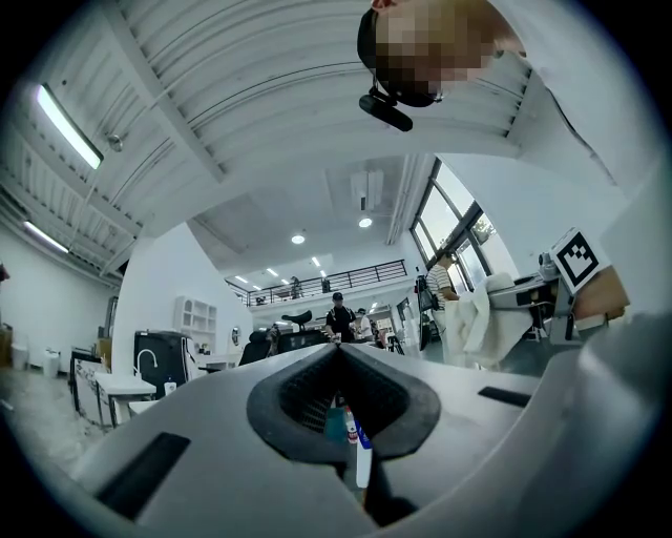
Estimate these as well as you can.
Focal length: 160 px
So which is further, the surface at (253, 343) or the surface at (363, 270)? The surface at (363, 270) is deeper.
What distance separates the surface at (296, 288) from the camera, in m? Maybe 7.43m.
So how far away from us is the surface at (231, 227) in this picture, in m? Roughly 5.91m from the viewpoint.
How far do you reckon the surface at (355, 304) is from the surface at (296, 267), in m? Close to 3.54m.
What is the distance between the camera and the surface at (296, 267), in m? The surface at (296, 267) sits about 8.10m away.
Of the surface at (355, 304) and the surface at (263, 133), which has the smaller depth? Pretty sure it's the surface at (263, 133).
